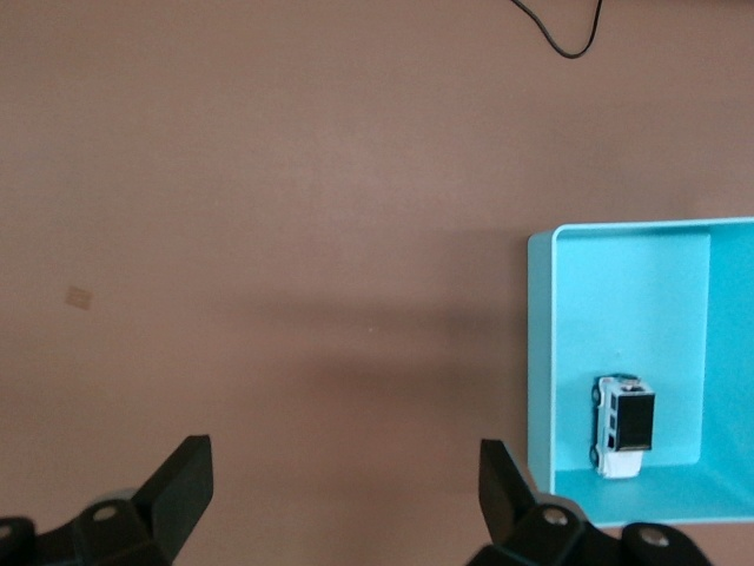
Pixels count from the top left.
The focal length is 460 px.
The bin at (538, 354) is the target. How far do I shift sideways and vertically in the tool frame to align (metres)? Right 0.189 meters, down 0.056 meters.
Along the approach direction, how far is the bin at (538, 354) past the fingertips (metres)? 0.331 meters.
